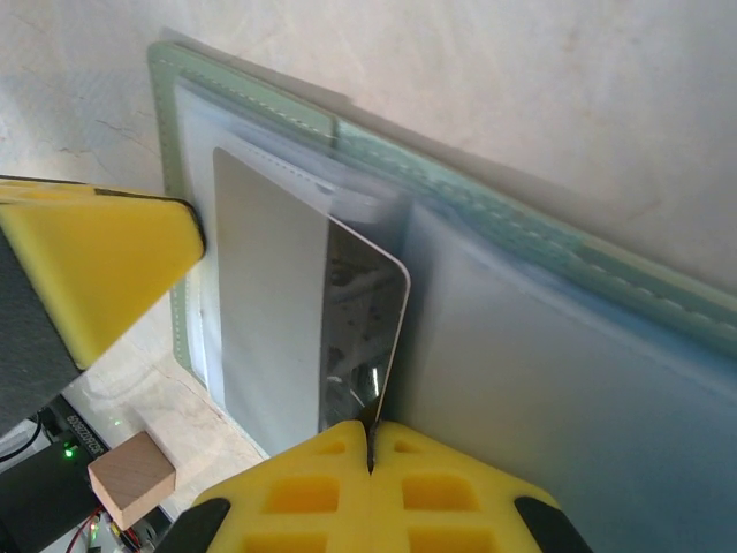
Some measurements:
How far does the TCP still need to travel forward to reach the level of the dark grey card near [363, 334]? 0.9 cm along the approach axis.
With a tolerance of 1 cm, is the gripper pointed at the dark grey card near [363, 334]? No
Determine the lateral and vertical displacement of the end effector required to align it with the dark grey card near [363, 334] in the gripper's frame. The gripper should go 0.1 cm to the left and 2.2 cm up.
